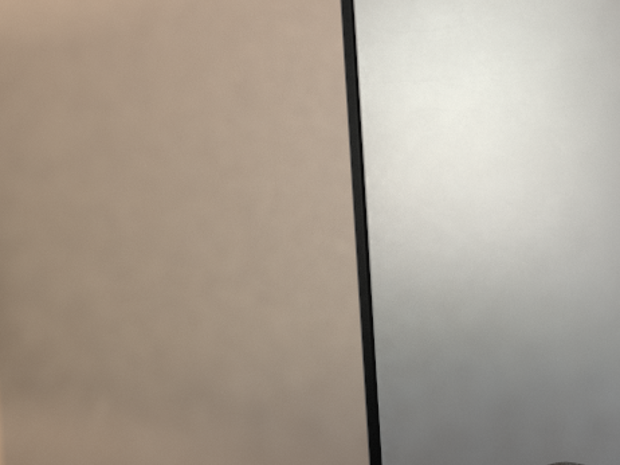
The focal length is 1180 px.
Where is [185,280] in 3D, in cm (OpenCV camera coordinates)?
(-32, 12, 303)

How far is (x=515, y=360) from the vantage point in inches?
117

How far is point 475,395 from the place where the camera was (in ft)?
9.83

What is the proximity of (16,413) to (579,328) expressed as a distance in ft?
4.81

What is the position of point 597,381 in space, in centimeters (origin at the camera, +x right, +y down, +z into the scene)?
(72, 37, 296)

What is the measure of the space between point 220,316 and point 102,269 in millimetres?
332

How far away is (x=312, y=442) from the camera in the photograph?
9.84 feet

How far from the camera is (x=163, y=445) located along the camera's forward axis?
3047 millimetres

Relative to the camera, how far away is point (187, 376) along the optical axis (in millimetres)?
3035

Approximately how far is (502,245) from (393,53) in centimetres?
56

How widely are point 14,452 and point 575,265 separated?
1.53m

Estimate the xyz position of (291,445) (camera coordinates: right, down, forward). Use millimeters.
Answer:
(-46, 541, 3004)

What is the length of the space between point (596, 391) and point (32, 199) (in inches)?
60.0

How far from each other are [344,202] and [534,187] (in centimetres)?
48

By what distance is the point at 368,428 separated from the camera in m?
3.02

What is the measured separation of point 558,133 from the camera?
2956mm

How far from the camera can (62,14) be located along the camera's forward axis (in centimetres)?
306

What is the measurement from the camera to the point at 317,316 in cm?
299
